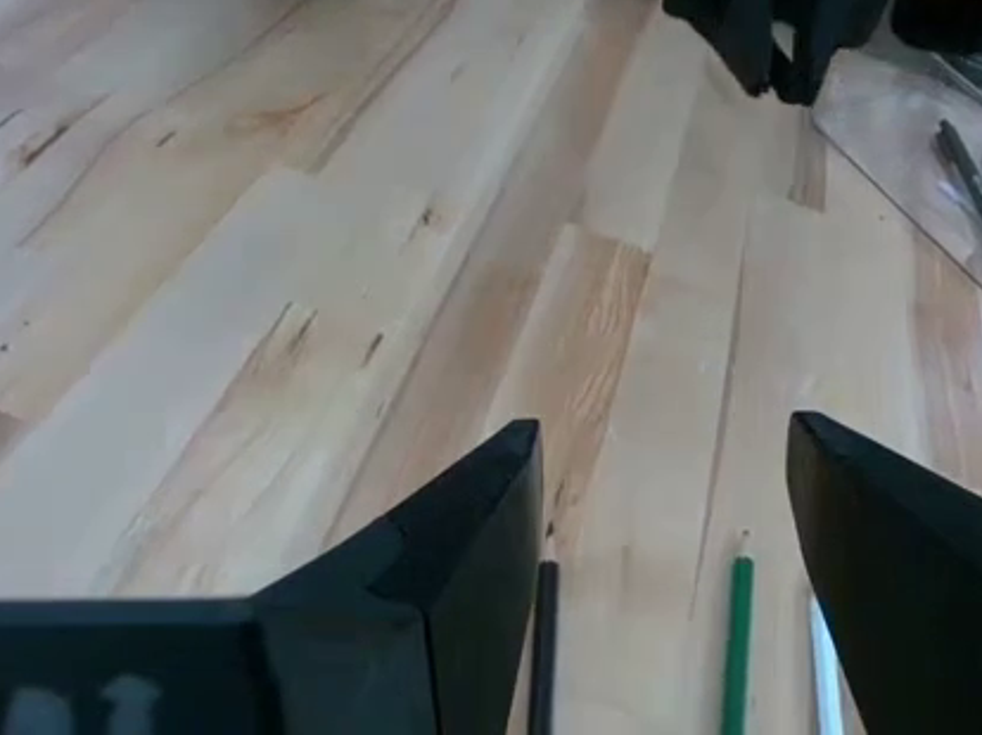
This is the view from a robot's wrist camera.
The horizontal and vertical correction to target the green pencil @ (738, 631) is 38 mm to the right and 128 mm down.
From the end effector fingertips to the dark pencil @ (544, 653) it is 149 mm.
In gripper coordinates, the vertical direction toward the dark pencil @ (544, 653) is down.
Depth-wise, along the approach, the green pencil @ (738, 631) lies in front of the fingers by 104 mm.
